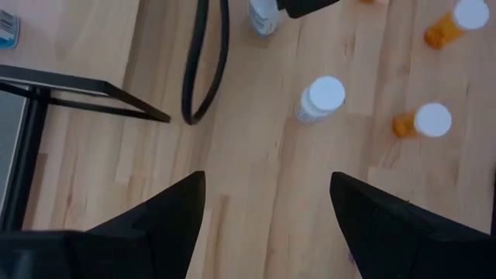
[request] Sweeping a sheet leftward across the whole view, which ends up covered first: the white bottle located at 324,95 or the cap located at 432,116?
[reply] the cap
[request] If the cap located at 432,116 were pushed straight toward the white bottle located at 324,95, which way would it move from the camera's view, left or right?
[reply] left
